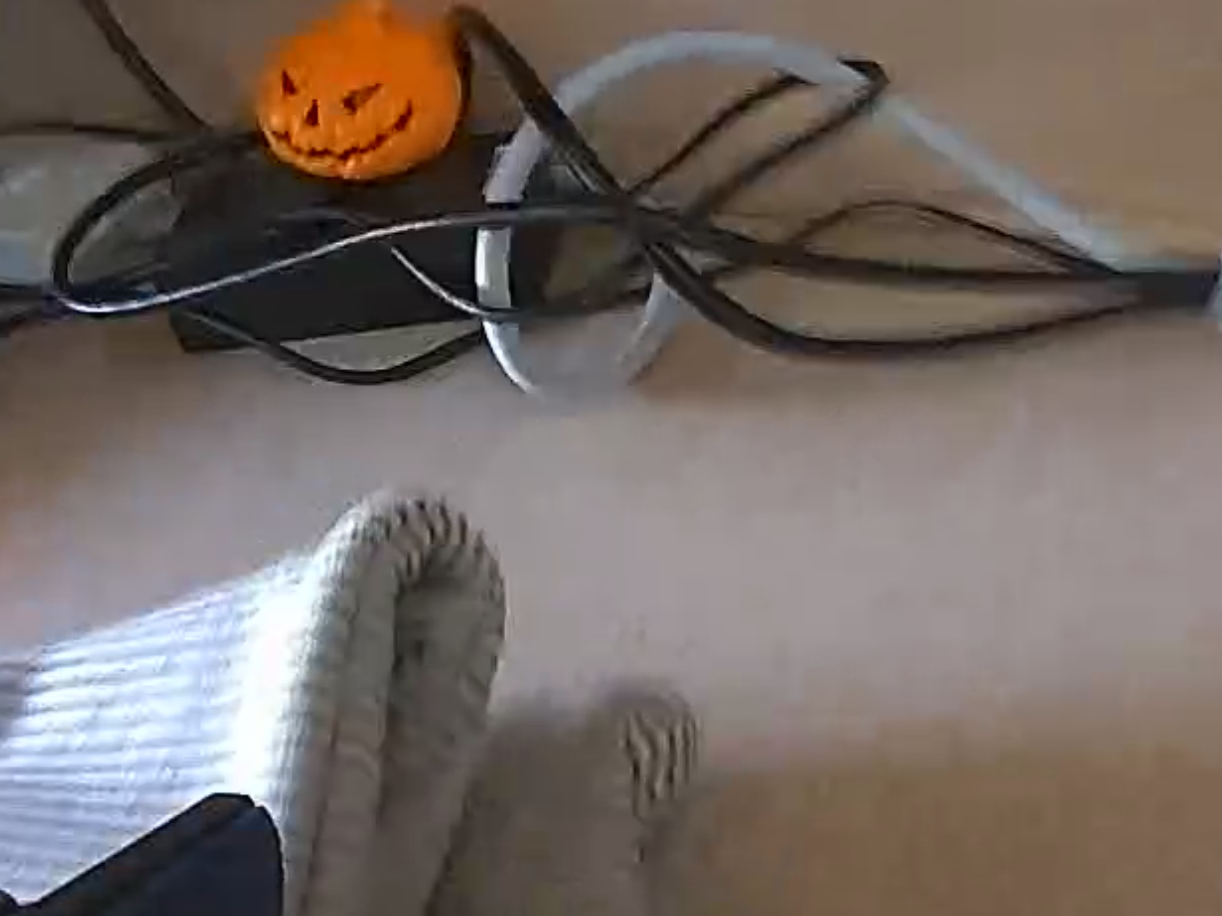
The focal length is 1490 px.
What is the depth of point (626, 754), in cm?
27.5
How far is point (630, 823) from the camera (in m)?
0.263
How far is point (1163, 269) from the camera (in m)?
0.341
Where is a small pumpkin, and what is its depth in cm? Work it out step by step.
Position in the image: (360, 96)
Edge pixels: (321, 175), (405, 17)
Span in pixels = √((405 − 321)² + (175 − 17)²) = 179 px
Physical span ≈ 5.0 cm
Distance from the camera = focal length × physical span ÷ span in pixels = 1490 × 5.0 ÷ 179 = 41.6 cm
